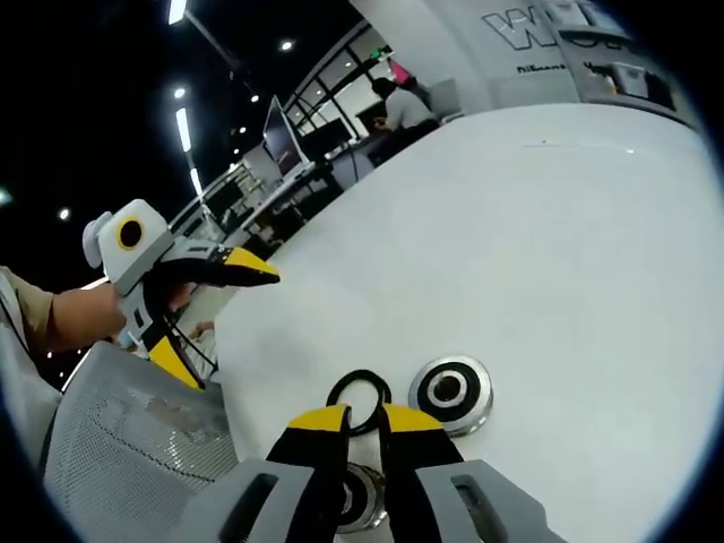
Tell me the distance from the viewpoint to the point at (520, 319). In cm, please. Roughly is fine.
13 cm
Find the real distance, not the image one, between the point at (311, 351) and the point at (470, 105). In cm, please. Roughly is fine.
233 cm
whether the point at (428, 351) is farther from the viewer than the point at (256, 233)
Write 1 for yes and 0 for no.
0
